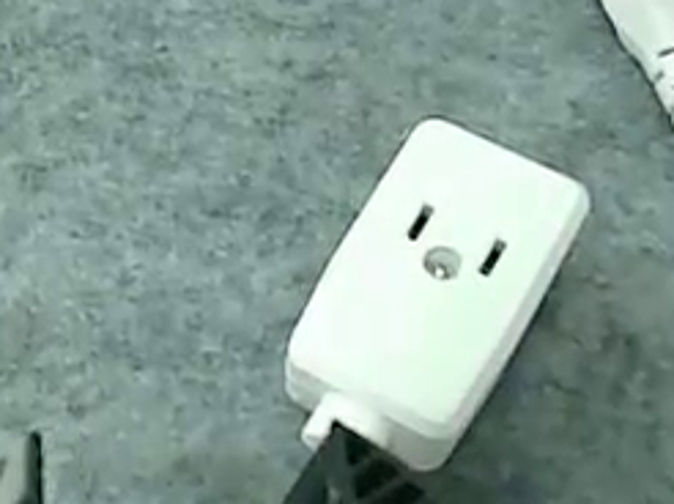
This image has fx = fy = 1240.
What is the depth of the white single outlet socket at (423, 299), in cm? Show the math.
True span ≈ 2.5 cm
Endpoints: (336, 251), (513, 350)
Span in pixels = √((513 − 336)² + (350 − 251)²) = 203 px
Distance from the camera = focal length × true span / span in pixels = 1240 × 2.5 / 203 = 15.3 cm
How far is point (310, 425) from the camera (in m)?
0.154
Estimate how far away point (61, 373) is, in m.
0.166
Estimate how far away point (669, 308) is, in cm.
17.3
